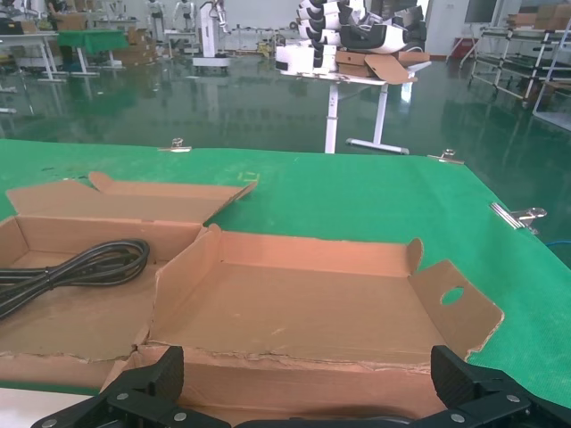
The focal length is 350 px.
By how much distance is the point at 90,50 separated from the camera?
428.4 centimetres

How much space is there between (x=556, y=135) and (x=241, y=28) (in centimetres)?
395.2

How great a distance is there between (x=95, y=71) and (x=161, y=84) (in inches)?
50.54

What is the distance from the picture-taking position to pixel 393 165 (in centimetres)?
69.4

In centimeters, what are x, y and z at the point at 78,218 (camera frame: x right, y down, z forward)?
(-24.5, 0.3, 40.9)

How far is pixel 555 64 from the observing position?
3240 mm

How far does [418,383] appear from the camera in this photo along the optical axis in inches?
9.38

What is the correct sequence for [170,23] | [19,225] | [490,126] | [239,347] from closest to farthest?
[239,347] → [19,225] → [490,126] → [170,23]

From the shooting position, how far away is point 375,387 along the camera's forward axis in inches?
9.57

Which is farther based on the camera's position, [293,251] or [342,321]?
[293,251]

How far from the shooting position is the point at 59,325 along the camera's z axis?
0.331 metres

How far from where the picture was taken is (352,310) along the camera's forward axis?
329 millimetres

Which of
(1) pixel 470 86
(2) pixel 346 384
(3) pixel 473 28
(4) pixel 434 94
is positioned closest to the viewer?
(2) pixel 346 384

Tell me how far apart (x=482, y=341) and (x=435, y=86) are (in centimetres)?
467.7

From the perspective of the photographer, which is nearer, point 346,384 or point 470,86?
point 346,384

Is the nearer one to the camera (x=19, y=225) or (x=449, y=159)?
(x=19, y=225)

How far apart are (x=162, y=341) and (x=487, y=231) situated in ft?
1.459

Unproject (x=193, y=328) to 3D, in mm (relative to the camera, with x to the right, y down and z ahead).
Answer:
(-78, 93, 288)

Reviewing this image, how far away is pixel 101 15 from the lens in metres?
4.722

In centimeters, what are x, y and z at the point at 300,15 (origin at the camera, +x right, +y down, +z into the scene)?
(5.9, -90.7, 157.3)

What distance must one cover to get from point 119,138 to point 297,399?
281.5 cm

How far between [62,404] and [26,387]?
4.0 centimetres

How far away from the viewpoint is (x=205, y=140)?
8.613ft
